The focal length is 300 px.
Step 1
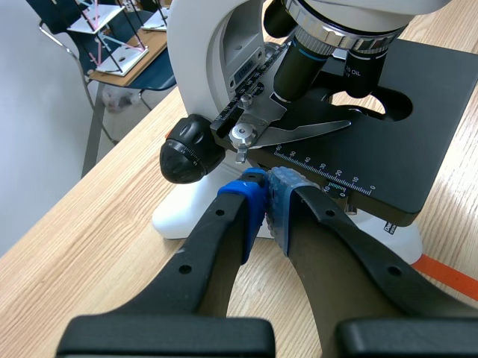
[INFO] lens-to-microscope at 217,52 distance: 0.194 metres
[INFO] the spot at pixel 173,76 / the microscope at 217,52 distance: 0.901 metres
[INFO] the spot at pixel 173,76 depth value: 1.018 metres
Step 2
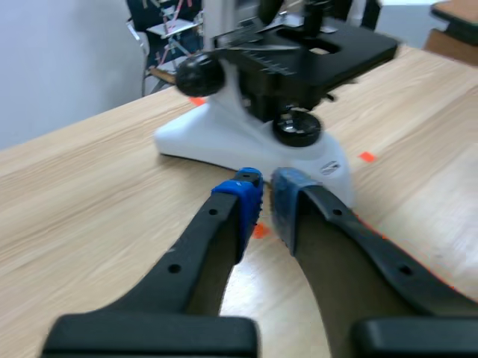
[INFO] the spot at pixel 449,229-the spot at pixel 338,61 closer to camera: the spot at pixel 338,61
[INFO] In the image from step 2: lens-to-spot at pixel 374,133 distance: 0.483 metres
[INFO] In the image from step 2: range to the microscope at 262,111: 0.369 metres
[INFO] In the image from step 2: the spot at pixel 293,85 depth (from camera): 0.245 metres
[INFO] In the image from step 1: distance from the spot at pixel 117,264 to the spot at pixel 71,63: 1.291 metres
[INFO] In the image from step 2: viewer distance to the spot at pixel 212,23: 0.341 metres
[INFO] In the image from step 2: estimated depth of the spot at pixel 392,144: 0.463 metres
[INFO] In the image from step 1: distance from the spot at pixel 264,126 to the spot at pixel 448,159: 0.297 metres
